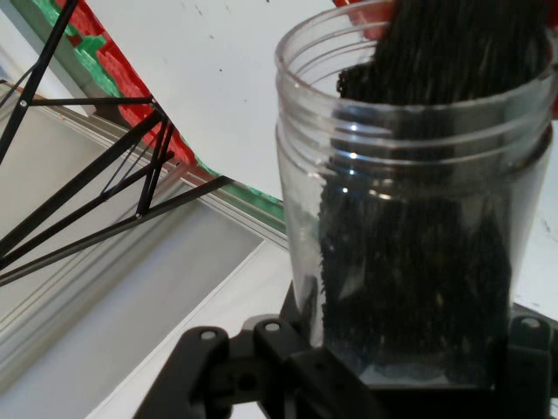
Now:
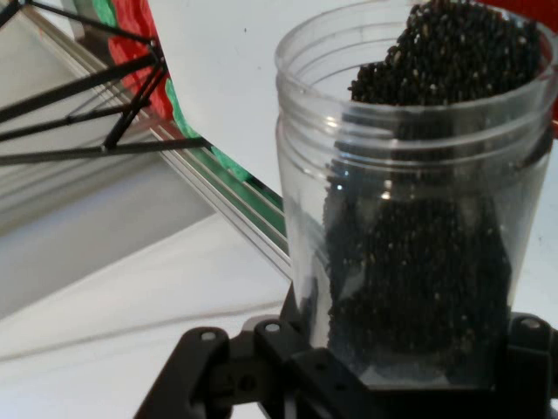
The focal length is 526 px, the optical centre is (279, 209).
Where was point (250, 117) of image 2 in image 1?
[256, 147]
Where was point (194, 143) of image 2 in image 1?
[221, 182]
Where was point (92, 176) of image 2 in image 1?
[143, 239]
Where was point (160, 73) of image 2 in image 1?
[169, 125]
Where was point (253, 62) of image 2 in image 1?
[237, 97]
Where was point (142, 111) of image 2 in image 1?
[168, 163]
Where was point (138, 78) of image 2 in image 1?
[155, 134]
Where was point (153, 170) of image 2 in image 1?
[195, 215]
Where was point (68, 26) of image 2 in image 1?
[79, 107]
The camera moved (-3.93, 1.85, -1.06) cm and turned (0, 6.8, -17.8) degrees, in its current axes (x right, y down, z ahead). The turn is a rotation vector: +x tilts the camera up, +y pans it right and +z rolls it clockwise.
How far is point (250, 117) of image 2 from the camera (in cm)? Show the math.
Same point in image 1: (256, 147)
Lens distortion: small
With the camera's turn undone = (256, 147) rotated by (0, -6.8, 17.8) degrees = (214, 133)
Shift in x = 214 - 250 = -36 px
Pixels from centre = 214 - 279 = -65 px
Depth = (focal length * move right - pixels from centre * move ahead) / shift = (526 * (-3.93) - (-65) * (-1.06)) / (-36) = (-2067.18 - 68.9) / (-36) = -2136.08 / (-36) = 59.3 cm
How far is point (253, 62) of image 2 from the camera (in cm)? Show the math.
Same point in image 1: (237, 97)
Lens distortion: small
With the camera's turn undone = (237, 97) rotated by (0, -6.8, 17.8) degrees = (211, 78)
Shift in x = 211 - 253 = -42 px
Pixels from centre = 211 - 279 = -68 px
Depth = (focal length * move right - pixels from centre * move ahead) / shift = (526 * (-3.93) - (-68) * (-1.06)) / (-42) = (-2067.18 - 72.08) / (-42) = -2139.26 / (-42) = 50.9 cm
